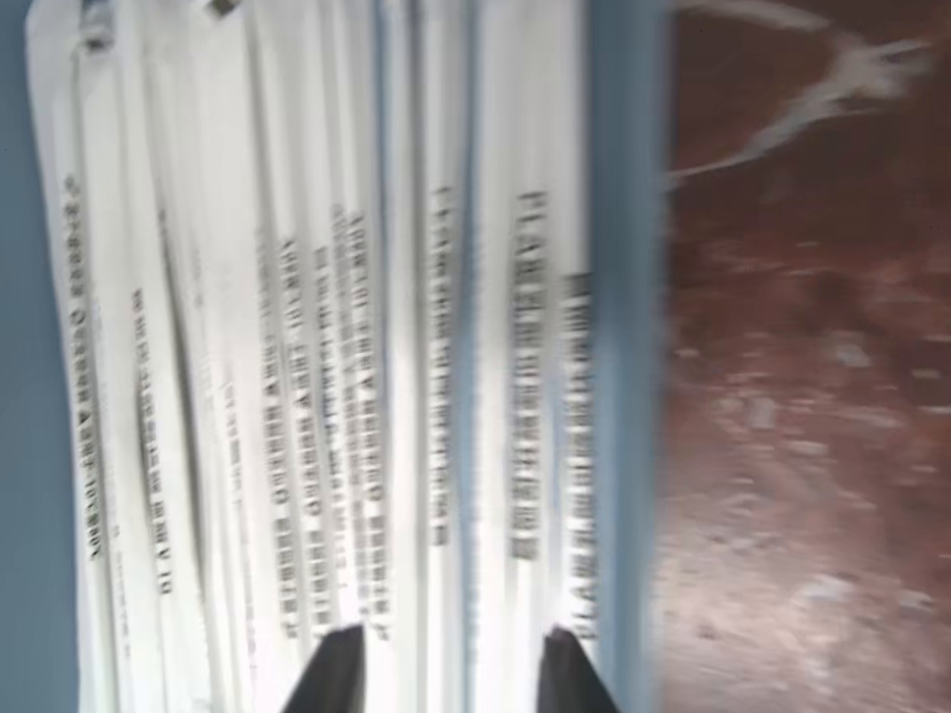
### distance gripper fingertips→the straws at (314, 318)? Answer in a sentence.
I'd put it at 11.2 centimeters.

